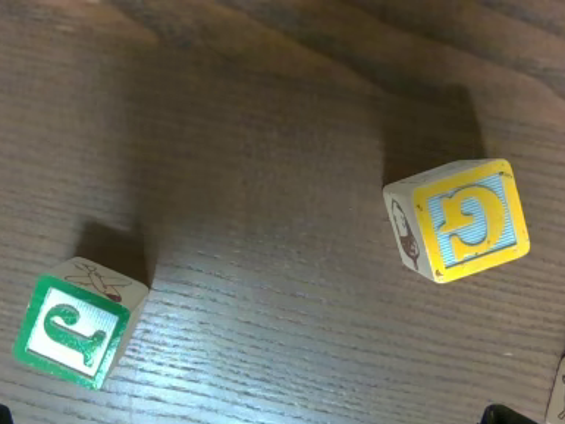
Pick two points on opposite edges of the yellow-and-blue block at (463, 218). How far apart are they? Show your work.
True span ≈ 3.8 cm
Opposite edges: (396, 238), (520, 202)
Span in the image = √((520 − 396)² + (238 − 202)²) = 129 px
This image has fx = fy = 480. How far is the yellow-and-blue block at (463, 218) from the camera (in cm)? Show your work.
Depth = focal length × true span / span in the image = 480 × 3.8 / 129 = 14.1 cm
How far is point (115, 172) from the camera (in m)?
0.17
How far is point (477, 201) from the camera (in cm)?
13.8
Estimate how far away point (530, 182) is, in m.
0.17
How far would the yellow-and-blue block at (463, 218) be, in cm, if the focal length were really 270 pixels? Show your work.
Depth = focal length × true span / span in the image = 270 × 3.8 / 129 = 8.0 cm
